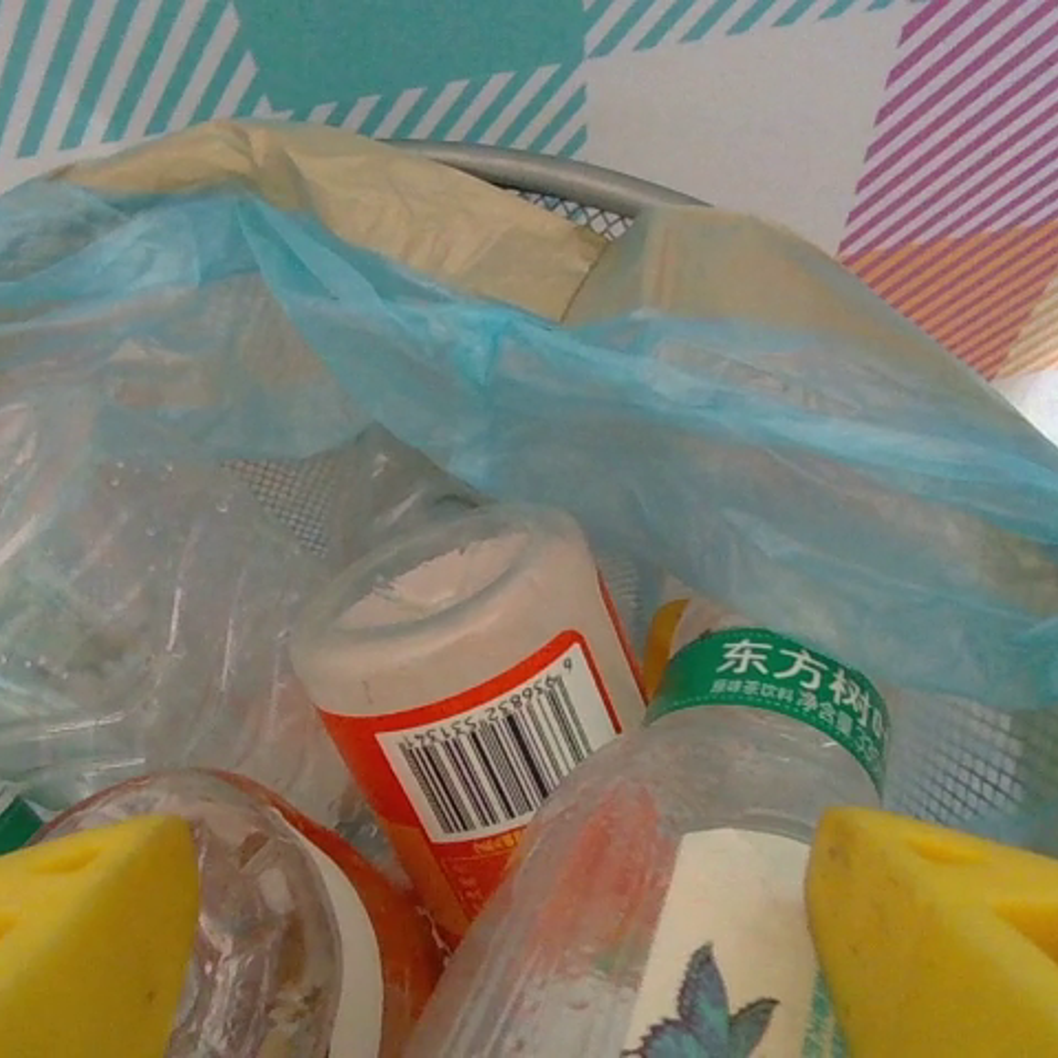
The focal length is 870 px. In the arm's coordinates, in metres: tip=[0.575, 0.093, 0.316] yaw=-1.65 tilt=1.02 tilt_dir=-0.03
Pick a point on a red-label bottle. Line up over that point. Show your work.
Red-label bottle: at (466, 706)
Spot straight below the gripper: (513, 886)
Error right in the image ~ -0.008 m
Error up in the image ~ 0.029 m
Image right, in the arm's axes = (cos(yaw), sin(yaw)) = (cos(-1.65), sin(-1.65)) = (-0.079, -0.997)
Image up, in the arm's axes = (-sin(yaw), cos(yaw)) = (0.997, -0.079)
Move = error right * image right + error up * image up = -0.008 * (-0.079, -0.997) + 0.029 * (0.997, -0.079) = (0.030, 0.006) m
Goal = tip + move = (0.575, 0.093) + (0.030, 0.006) = (0.605, 0.099) m
Distance to move = sqrt(0.030**2 + 0.006**2) = 0.031 m
Lined up already (within 0.02 m)? 0.031 >= 0.02, so no
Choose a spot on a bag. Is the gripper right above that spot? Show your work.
Bag: at (785, 419)
Spot straight below the gripper: (513, 886)
Error right in the image ~ 0.043 m
Error up in the image ~ 0.065 m
Image right, in the arm's axes = (cos(yaw), sin(yaw)) = (cos(-1.65), sin(-1.65)) = (-0.079, -0.997)
Image up, in the arm's axes = (-sin(yaw), cos(yaw)) = (0.997, -0.079)
Move = error right * image right + error up * image up = 0.043 * (-0.079, -0.997) + 0.065 * (0.997, -0.079) = (0.061, -0.048) m
Goal = tip + move = (0.575, 0.093) + (0.061, -0.048) = (0.636, 0.045) m
Distance to move = sqrt(0.061**2 + (-0.048)**2) = 0.078 m
Lined up (within 0.02 m)? 0.078 >= 0.02, so no
